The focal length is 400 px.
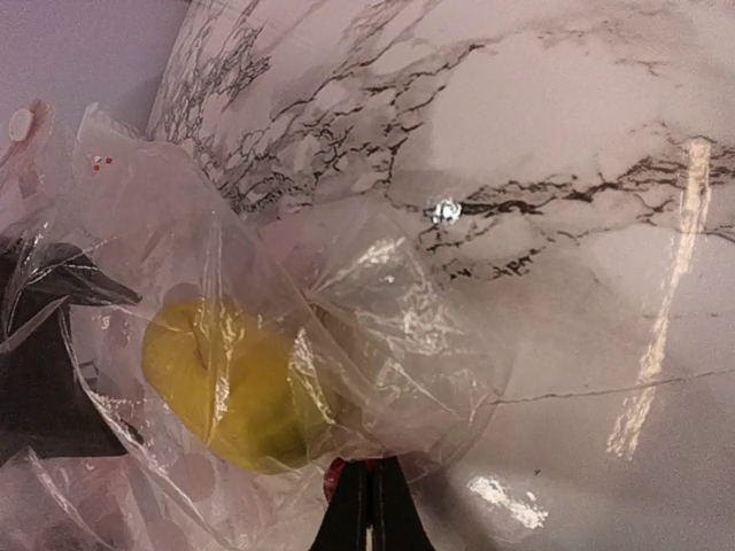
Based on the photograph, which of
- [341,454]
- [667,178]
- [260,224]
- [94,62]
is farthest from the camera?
[94,62]

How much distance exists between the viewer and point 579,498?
63mm

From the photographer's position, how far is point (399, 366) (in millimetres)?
102

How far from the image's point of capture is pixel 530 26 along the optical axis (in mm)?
85

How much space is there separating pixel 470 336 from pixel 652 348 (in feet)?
0.140

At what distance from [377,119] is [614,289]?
0.304 ft

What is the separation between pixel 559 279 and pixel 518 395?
27mm

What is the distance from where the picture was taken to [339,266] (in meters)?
0.127

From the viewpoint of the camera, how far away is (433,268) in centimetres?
10.2

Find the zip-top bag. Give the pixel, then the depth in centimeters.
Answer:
(379,332), 10.9 centimeters

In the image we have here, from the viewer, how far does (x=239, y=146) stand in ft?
0.721

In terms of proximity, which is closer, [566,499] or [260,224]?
[566,499]

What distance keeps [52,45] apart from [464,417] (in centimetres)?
89.1

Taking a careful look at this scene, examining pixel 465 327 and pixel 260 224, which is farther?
pixel 260 224

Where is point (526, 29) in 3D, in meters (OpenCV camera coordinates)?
(0.045, -0.065, 0.086)

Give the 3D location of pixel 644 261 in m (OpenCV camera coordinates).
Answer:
(0.055, -0.002, 0.062)

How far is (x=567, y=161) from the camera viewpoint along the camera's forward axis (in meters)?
0.077

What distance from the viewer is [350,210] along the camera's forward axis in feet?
0.432
